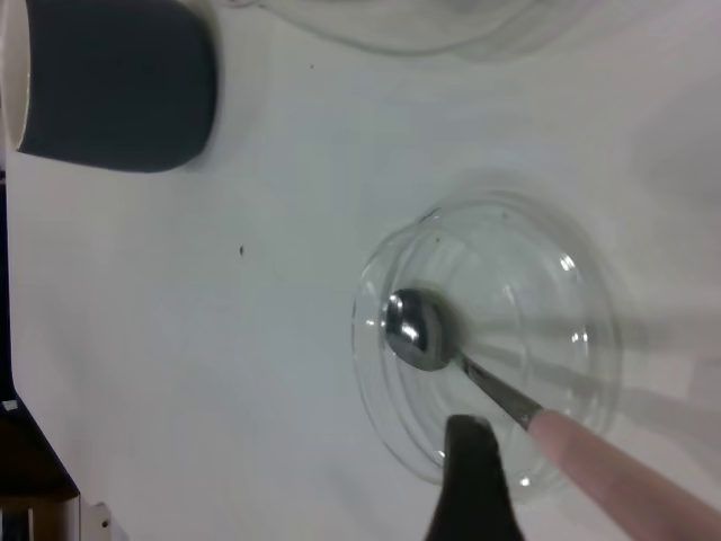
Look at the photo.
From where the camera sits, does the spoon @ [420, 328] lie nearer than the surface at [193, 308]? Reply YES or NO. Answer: YES
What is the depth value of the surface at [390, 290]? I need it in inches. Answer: Approximately 9.7 in
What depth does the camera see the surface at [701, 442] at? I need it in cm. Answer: Approximately 15.7 cm
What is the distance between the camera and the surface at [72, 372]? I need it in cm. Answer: Approximately 64.7 cm
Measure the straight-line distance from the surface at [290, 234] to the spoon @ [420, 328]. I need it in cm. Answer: Approximately 10.3 cm
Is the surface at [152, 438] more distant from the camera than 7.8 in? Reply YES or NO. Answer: YES
